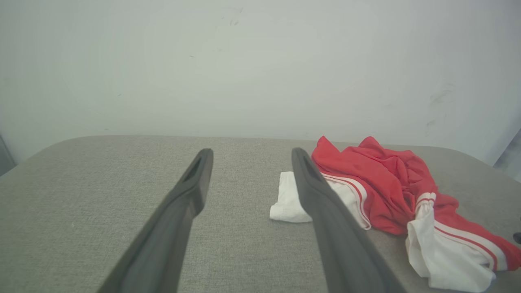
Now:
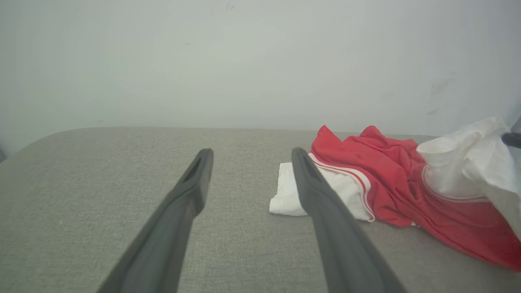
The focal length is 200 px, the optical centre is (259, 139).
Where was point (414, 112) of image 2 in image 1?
[414, 123]
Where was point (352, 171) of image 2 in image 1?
[350, 180]
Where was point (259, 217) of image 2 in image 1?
[260, 223]
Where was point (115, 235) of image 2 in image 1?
[124, 238]
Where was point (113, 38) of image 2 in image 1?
[123, 50]
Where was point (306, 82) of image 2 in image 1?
[307, 94]
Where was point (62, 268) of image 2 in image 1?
[73, 269]
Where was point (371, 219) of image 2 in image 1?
[367, 228]
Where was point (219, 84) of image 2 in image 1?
[223, 95]
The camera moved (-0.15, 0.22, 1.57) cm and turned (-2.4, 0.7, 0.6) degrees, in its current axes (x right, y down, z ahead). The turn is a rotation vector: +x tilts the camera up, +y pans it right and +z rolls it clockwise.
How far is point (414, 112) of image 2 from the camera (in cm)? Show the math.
Match in image 1: (414, 123)
Lens distortion: small
Without the rotation = (414, 123) rotated by (2.4, -0.7, -0.6) degrees = (411, 113)
Parallax in x = 411 - 414 = -3 px, too small to triangulate
Depth by eye: about 70.9 cm
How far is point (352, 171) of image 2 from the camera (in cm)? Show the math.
Match in image 1: (350, 180)
Lens distortion: small
Without the rotation = (350, 180) rotated by (2.4, -0.7, -0.6) degrees = (347, 170)
Parallax in x = 347 - 352 = -5 px, too small to triangulate
Depth by eye: about 25.2 cm
